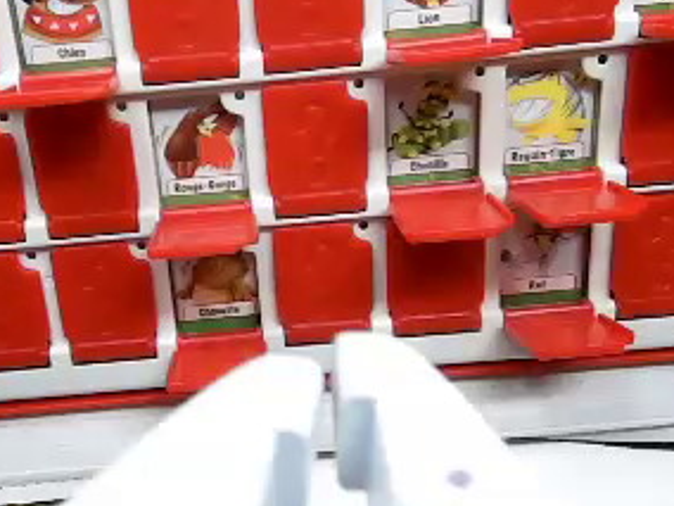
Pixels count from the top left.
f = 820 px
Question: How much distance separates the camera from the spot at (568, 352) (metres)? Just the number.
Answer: 0.239

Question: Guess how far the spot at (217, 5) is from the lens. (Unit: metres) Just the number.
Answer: 0.208

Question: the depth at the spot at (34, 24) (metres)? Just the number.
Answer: 0.209

